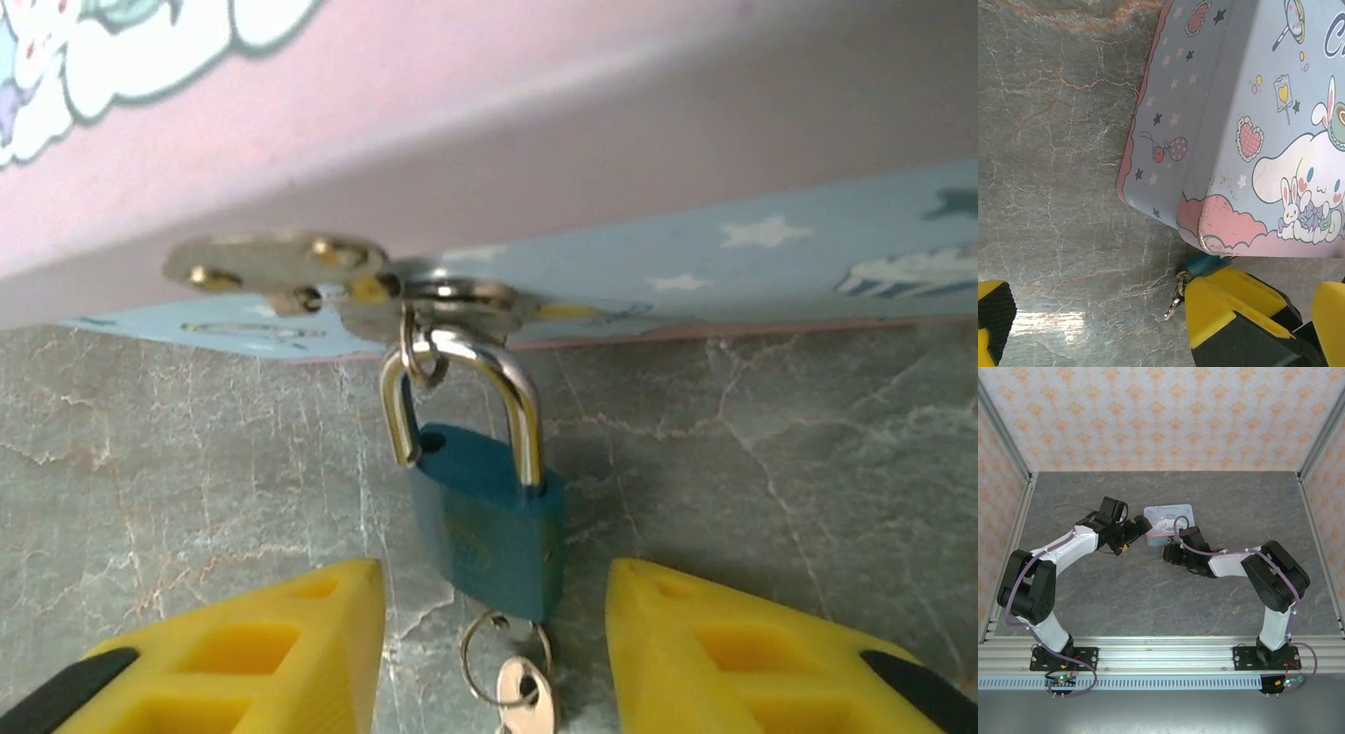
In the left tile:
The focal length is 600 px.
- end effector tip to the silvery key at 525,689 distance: 2.2 cm.
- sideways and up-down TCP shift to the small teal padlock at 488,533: 0.1 cm left, then 1.3 cm up.
